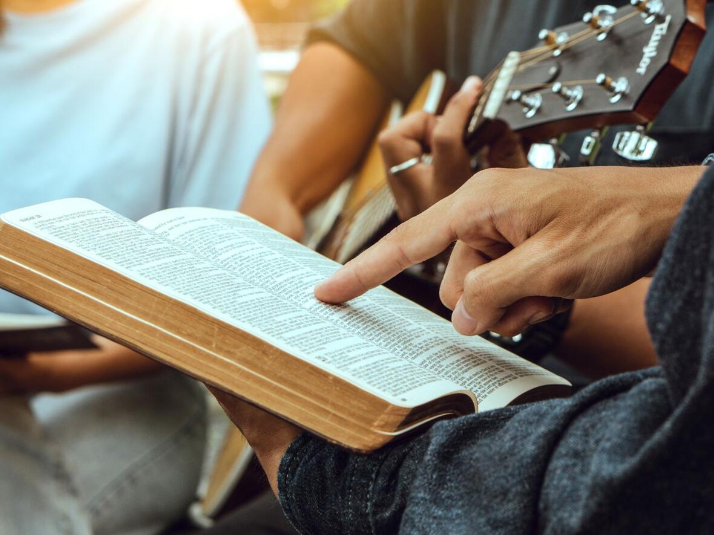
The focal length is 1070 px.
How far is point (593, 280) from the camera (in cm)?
46.6
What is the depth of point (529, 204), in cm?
45.8
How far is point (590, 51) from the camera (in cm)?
61.9
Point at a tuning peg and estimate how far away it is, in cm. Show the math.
Pixel: (635, 145)
Edges: (613, 142), (658, 147)
Size in the image = sqrt((658 - 613)**2 + (147 - 142)**2) = 45 px
True size ~ 2.4 cm
Distance = focal length * true size / size in the image = 1070 * 2.4 / 45 = 57.1 cm
